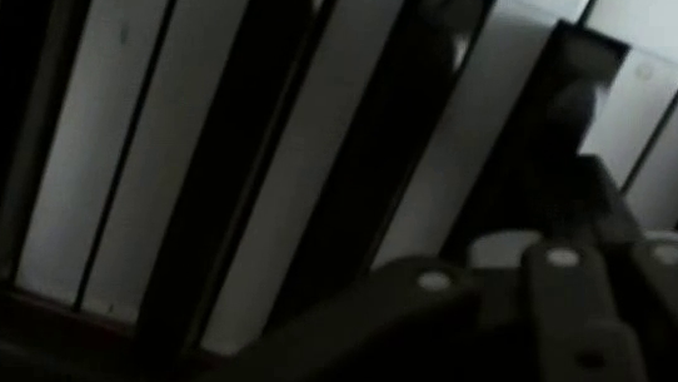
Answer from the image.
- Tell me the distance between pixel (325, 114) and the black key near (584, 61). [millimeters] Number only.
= 50
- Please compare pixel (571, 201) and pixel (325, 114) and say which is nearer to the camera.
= pixel (571, 201)
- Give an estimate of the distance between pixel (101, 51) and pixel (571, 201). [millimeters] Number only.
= 92
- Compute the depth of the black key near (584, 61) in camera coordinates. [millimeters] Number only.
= 165
